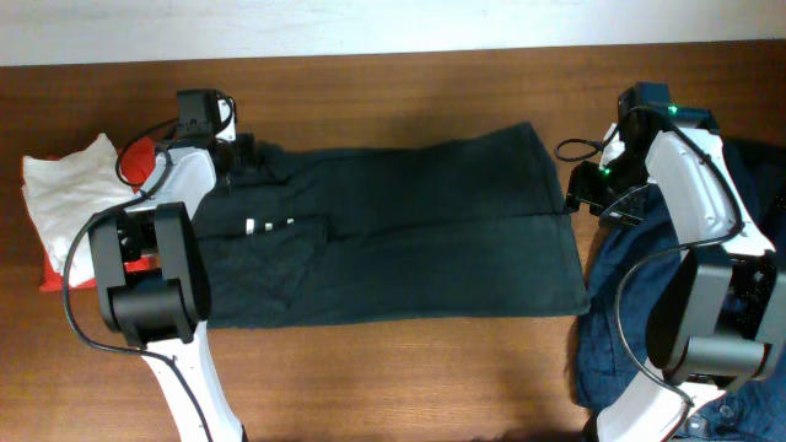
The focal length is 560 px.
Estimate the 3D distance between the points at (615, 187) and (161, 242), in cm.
56.0
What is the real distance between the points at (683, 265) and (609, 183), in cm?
27.8
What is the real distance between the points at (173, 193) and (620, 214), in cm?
58.1
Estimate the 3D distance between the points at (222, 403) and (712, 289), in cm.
53.8
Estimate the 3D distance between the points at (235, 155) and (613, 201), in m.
0.568
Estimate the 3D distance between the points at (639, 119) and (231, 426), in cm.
60.0
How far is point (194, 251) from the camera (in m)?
0.574
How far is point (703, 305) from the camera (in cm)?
47.6
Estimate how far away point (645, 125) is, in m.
0.633
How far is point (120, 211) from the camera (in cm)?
56.0
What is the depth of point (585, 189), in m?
0.784
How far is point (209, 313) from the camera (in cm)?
59.4
